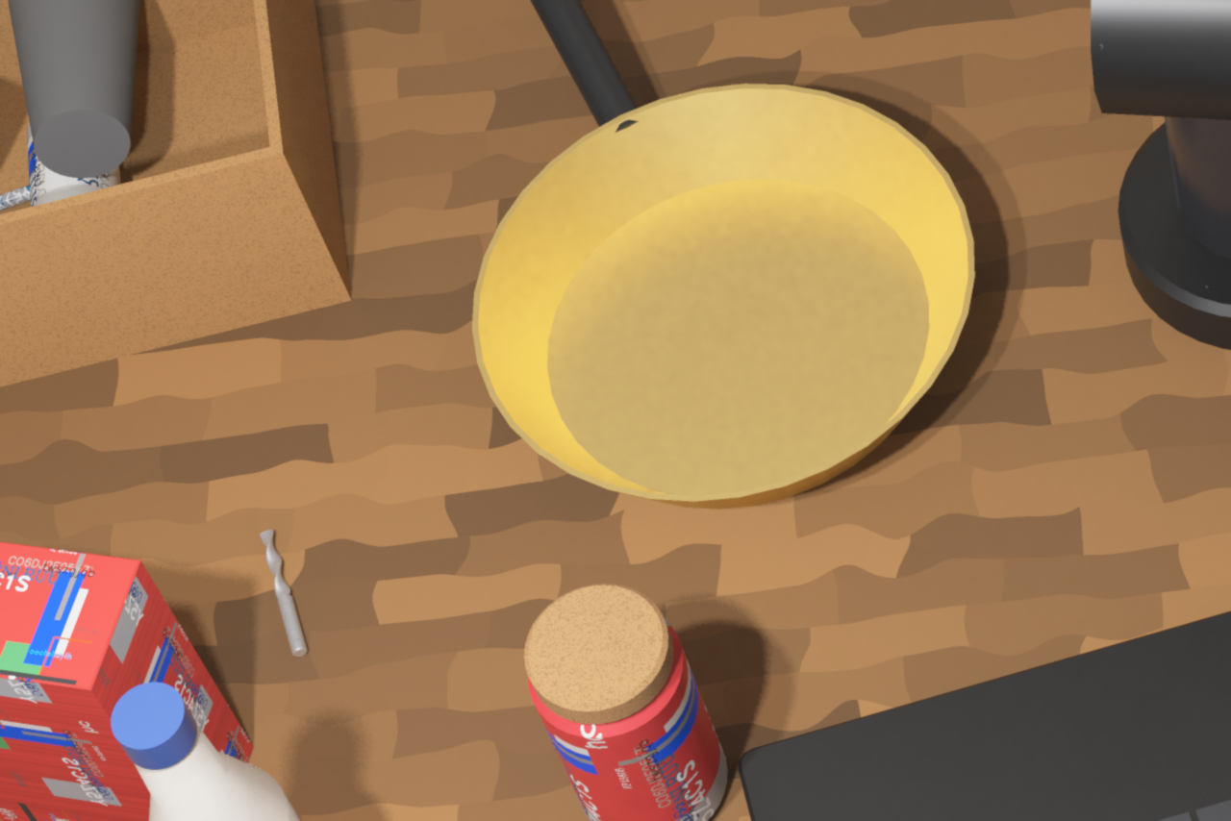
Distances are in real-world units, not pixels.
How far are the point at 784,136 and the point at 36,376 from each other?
39.2cm

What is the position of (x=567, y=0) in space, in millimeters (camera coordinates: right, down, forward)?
(-24, -204, 1864)

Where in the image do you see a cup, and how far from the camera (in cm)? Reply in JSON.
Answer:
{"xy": [78, 80], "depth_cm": 184.1}

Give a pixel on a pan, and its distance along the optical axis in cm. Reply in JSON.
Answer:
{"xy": [719, 286], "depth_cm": 181.2}

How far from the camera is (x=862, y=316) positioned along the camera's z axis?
1.78m

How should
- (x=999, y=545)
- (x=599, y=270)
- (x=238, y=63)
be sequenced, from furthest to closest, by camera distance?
(x=238, y=63), (x=599, y=270), (x=999, y=545)

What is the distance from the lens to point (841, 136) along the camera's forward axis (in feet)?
5.95

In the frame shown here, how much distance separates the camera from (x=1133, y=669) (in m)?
1.64

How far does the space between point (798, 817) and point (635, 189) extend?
0.36 meters

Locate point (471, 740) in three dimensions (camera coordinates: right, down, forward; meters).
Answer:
(-0.065, 0.150, 1.703)

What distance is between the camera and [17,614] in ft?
5.21

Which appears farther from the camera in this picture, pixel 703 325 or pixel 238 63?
pixel 238 63

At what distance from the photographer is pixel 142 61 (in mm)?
1976

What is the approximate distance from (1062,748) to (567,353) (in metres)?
0.33

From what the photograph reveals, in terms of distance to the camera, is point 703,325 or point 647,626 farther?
point 703,325

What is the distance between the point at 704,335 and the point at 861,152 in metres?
0.12

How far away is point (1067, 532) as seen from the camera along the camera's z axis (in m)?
1.70

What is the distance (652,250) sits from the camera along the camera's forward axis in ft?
6.01

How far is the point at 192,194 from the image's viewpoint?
1.78 m
